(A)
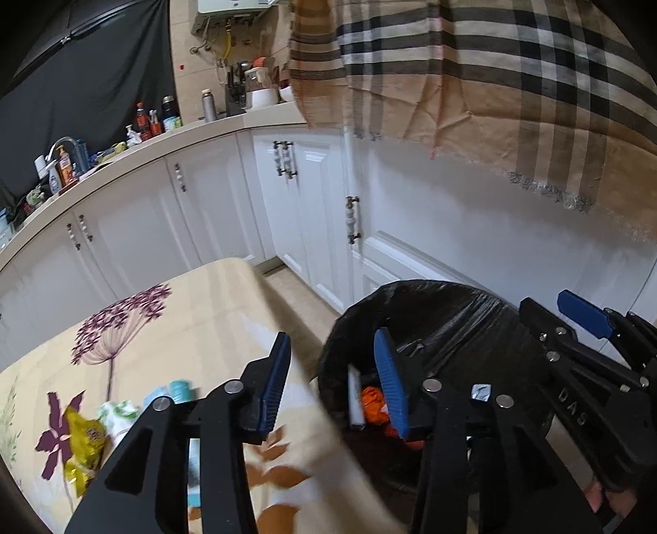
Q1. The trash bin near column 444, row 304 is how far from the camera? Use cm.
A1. 32.6

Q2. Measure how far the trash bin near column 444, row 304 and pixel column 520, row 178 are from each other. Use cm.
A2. 19.8

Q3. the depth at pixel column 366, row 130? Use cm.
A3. 34.3

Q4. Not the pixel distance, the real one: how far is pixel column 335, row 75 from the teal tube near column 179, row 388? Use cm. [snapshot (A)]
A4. 48.7

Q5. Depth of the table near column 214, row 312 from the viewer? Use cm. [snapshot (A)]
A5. 21.2

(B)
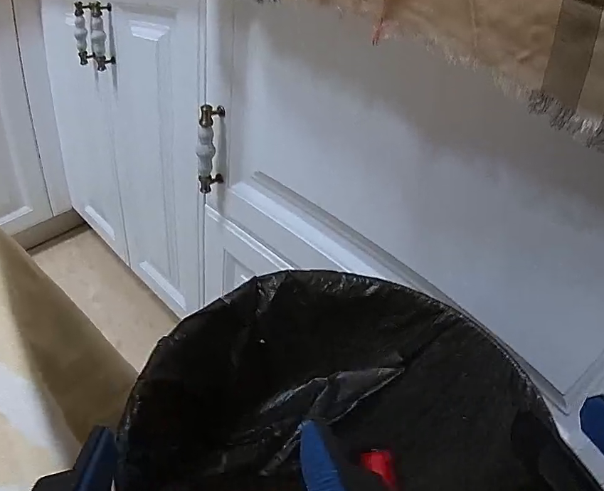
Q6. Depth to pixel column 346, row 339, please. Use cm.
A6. 32.0

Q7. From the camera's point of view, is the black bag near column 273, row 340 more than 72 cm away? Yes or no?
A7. no

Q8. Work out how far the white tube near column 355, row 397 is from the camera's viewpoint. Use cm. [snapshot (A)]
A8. 26.7

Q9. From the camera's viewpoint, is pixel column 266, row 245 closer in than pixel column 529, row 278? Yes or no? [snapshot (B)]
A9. no

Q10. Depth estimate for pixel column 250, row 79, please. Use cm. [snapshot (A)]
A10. 87.3

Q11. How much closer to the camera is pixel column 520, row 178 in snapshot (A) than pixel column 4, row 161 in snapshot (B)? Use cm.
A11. 64.7

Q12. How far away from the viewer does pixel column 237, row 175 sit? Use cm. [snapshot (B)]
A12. 52.4

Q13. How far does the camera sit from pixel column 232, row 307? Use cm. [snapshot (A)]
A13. 21.6

